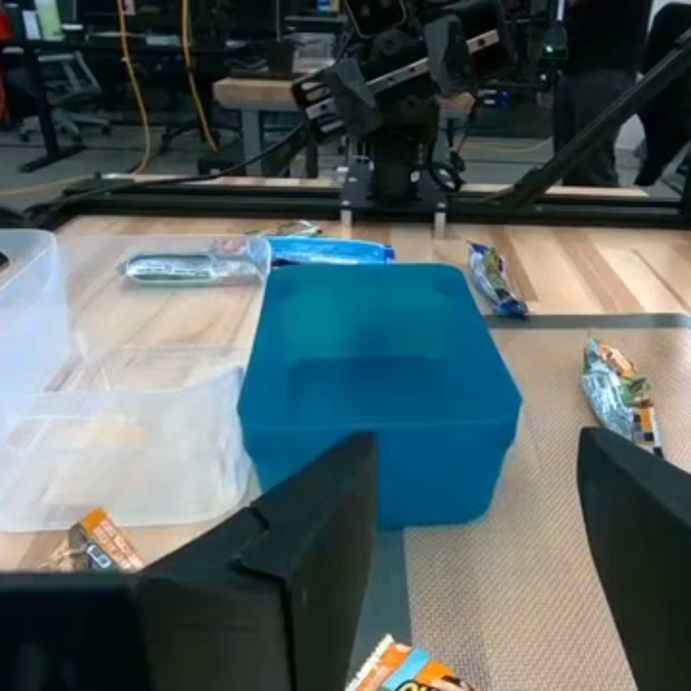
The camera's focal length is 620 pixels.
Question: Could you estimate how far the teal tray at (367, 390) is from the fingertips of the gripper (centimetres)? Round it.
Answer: 31 centimetres

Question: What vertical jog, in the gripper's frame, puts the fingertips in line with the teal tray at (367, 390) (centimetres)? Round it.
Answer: down by 11 centimetres

